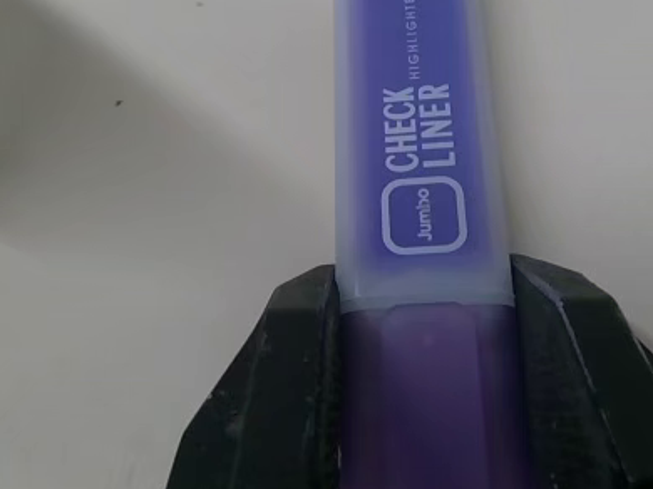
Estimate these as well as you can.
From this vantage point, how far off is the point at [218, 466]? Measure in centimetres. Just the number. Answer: 6.3
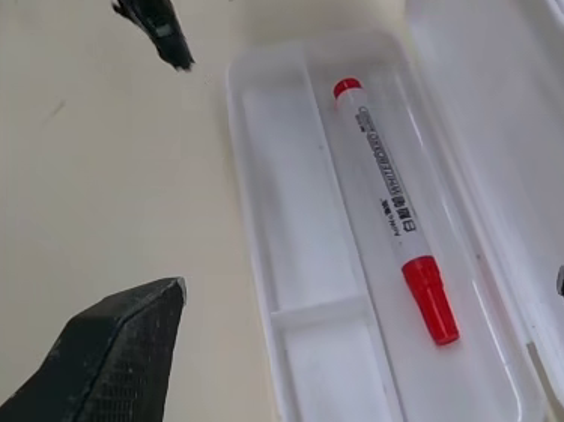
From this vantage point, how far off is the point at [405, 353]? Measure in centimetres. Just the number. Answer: 21.8
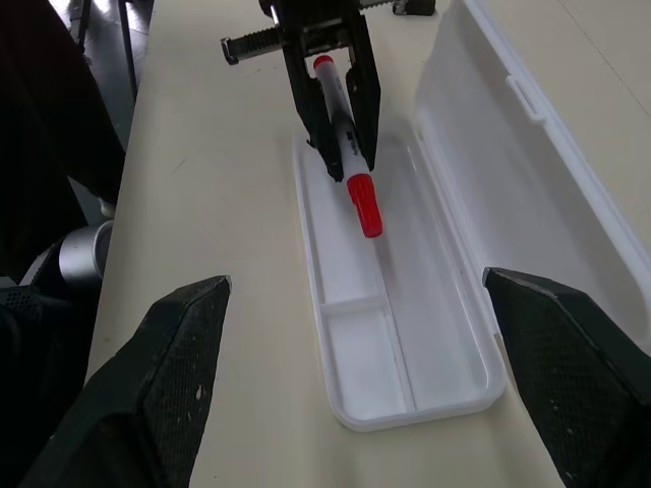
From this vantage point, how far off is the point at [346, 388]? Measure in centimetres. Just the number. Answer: 21.0
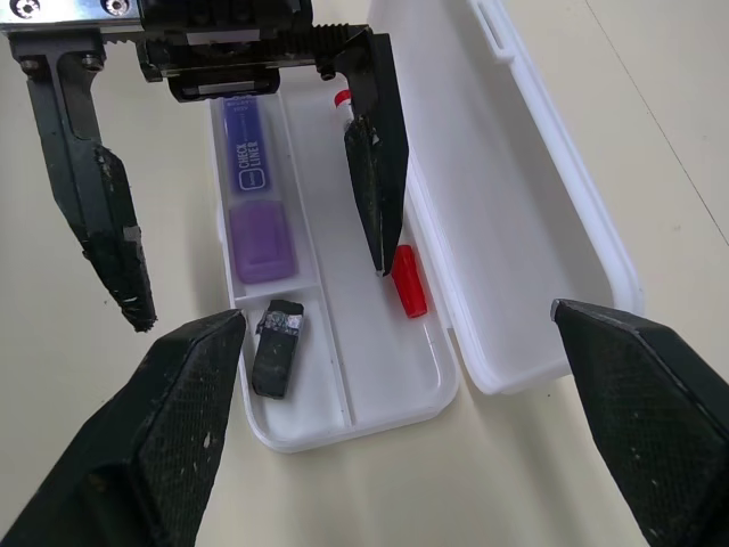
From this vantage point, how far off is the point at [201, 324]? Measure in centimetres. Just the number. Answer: 8.7
